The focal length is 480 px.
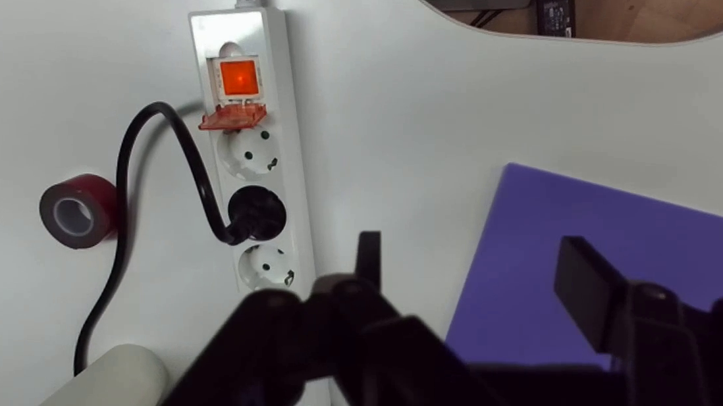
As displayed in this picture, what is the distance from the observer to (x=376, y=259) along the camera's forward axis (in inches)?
5.58

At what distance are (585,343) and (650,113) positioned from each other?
0.586ft

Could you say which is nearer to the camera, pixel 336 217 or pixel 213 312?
pixel 336 217

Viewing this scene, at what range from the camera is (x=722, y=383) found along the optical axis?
0.112 m

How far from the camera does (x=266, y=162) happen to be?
0.325 m

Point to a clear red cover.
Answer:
(233, 118)

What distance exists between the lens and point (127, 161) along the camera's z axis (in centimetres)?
35.0

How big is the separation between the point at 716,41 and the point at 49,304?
53.3 cm

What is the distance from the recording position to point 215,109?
30.2 centimetres

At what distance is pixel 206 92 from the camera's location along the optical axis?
300mm

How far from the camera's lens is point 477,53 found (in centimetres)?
30.9

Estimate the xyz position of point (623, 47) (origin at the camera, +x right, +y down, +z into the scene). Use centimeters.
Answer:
(16.5, -9.8, 29.6)

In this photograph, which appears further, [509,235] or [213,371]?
[509,235]

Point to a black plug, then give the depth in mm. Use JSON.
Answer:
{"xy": [256, 214], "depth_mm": 312}

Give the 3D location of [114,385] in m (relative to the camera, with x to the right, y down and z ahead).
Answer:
(-0.190, 0.141, 0.382)

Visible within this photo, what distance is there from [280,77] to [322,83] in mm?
35

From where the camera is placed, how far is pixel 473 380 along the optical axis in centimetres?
8.0

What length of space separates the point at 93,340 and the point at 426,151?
33.2cm

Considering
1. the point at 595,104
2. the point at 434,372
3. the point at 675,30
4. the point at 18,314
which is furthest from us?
the point at 675,30
